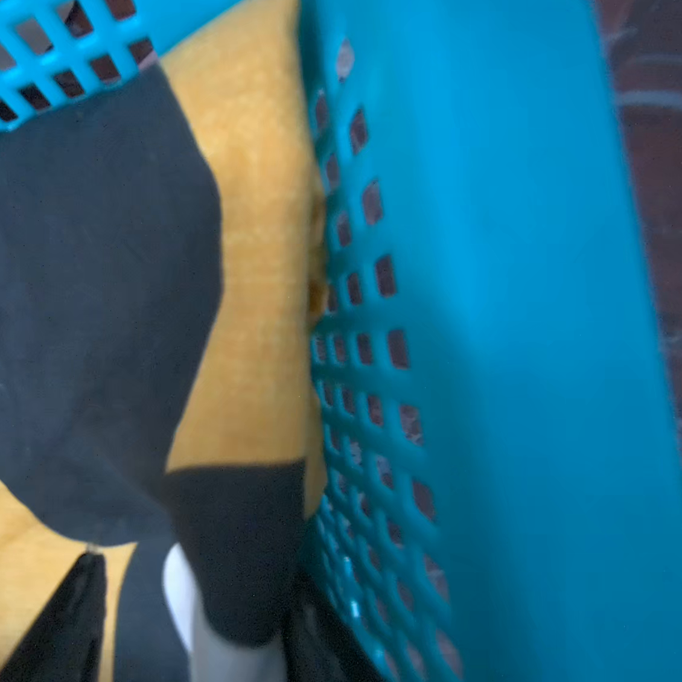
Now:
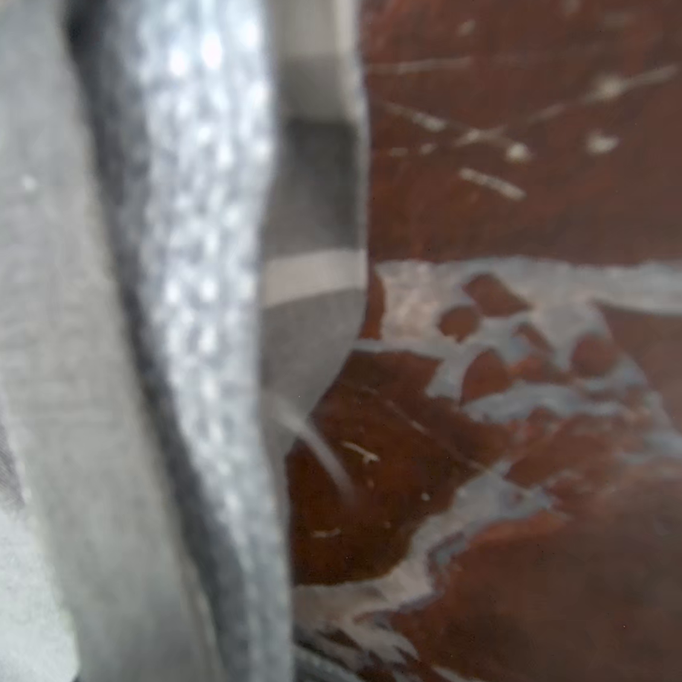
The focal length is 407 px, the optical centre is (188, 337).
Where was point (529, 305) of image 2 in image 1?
out of view
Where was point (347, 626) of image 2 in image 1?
out of view
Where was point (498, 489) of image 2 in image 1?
out of view
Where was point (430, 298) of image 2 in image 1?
out of view
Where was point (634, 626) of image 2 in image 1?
out of view
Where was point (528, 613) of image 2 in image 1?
out of view
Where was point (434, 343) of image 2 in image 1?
out of view
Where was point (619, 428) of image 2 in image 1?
out of view
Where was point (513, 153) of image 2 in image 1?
out of view
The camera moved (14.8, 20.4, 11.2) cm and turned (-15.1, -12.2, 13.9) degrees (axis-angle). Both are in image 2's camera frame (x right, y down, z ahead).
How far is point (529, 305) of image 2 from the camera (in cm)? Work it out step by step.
Match in image 1: out of view, so can't triangulate
Depth ≈ 5.5 cm
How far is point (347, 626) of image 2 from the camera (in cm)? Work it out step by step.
Match in image 1: out of view, so can't triangulate
Depth ≈ 8.8 cm
